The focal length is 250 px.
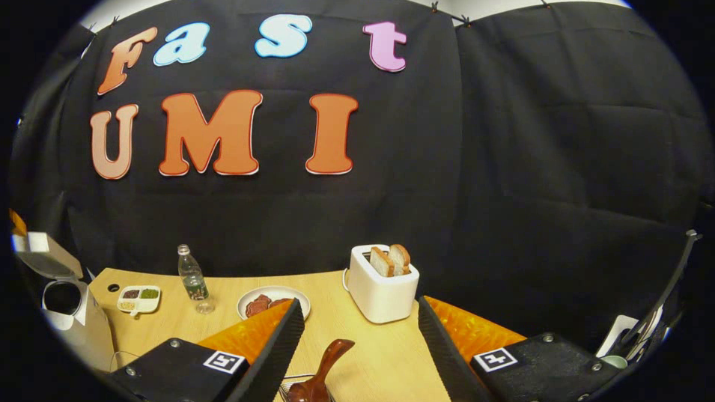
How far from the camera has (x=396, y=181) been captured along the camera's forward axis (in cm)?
90.1

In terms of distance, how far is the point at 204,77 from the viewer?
0.590 meters

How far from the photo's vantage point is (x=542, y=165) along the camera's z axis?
58.0 centimetres

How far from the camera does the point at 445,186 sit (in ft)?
3.145

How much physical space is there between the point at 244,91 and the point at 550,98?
100.1 centimetres

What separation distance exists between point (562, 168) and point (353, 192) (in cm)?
72.1

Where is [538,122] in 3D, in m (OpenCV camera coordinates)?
(0.581, -0.281, 0.567)

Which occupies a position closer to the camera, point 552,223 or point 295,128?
point 552,223

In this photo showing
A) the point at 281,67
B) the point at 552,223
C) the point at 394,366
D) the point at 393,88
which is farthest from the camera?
the point at 393,88

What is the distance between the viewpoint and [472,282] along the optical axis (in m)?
0.845

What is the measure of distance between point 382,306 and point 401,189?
20.77 inches

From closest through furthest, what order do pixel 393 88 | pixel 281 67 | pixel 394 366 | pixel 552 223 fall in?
pixel 394 366 < pixel 552 223 < pixel 281 67 < pixel 393 88

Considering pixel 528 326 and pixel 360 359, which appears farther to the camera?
pixel 528 326

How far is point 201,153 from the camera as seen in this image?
0.662m

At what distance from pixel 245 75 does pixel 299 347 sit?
3.004 feet

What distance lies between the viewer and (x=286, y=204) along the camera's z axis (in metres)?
0.800

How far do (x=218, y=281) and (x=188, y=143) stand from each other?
548 mm

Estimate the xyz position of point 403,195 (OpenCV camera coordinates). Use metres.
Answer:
(0.177, -0.022, 0.920)

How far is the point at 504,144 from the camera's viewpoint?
2.325 feet

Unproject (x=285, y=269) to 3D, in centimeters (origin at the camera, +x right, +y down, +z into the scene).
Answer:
(-27.2, 29.4, 85.0)

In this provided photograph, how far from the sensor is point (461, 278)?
2.949ft

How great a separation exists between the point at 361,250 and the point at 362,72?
2.274 ft
